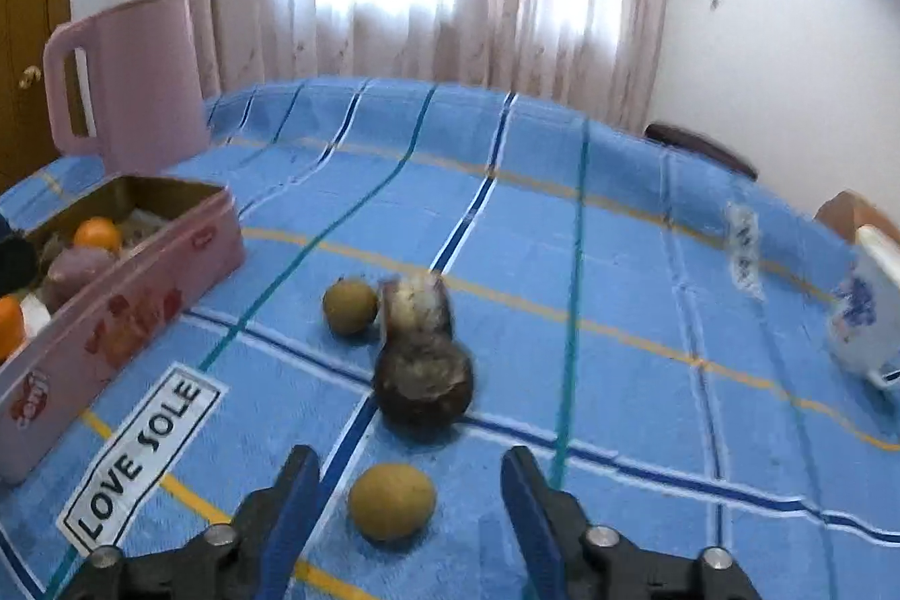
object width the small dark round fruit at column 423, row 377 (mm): 36
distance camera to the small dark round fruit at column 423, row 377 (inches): 5.7
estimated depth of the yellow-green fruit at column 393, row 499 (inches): 4.5
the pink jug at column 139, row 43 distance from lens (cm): 26.5
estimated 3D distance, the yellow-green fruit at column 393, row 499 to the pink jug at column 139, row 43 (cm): 46.9
